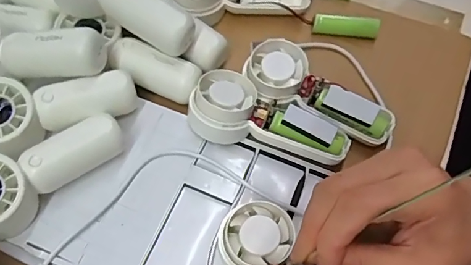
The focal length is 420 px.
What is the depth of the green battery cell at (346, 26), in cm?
32.7
